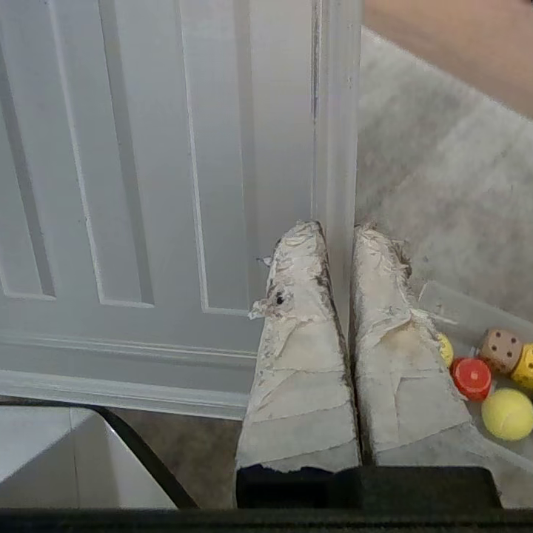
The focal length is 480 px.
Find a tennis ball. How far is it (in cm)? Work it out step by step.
Pixel: (508, 414)
Edge pixels: (508, 388), (508, 441)
Size in the image = 441 − 388 = 53 px
Actual size ≈ 6.8 cm
Distance = focal length × actual size ÷ size in the image = 480 × 6.8 ÷ 53 = 61.6 cm
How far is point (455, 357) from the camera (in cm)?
69.4
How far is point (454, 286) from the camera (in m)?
0.758
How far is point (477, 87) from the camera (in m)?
0.958
